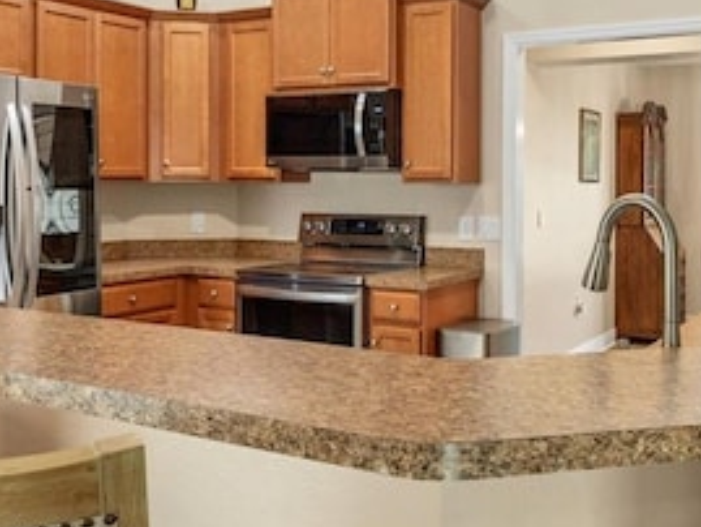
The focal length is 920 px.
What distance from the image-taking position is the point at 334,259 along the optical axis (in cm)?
503

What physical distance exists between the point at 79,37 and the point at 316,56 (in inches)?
47.1

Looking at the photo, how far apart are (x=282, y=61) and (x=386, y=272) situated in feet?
4.03

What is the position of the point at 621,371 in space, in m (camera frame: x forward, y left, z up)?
(1.23, -0.36, -0.14)

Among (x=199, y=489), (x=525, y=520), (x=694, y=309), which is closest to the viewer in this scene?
(x=525, y=520)

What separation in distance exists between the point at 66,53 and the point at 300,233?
1.58 metres

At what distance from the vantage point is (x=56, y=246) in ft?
13.2

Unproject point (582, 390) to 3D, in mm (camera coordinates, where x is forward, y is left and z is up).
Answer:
(1131, -285, -153)

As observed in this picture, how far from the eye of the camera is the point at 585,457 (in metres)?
0.95

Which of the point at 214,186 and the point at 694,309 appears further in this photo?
the point at 694,309

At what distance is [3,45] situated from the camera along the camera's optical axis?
4246 mm

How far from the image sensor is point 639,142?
23.8 feet

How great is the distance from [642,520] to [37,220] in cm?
316

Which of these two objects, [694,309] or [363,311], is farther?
[694,309]

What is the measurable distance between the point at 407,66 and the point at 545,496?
353 cm

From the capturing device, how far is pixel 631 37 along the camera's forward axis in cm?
418

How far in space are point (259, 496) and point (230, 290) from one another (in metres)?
3.48

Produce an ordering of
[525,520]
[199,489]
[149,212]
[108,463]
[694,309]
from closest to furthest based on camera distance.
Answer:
1. [108,463]
2. [525,520]
3. [199,489]
4. [149,212]
5. [694,309]

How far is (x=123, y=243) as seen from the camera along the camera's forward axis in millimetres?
5224

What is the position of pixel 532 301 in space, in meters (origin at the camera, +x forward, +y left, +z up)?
(5.18, -1.03, -0.21)

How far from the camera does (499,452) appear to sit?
36.3 inches

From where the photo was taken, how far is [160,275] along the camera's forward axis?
15.7 feet

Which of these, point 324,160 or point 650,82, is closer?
point 324,160
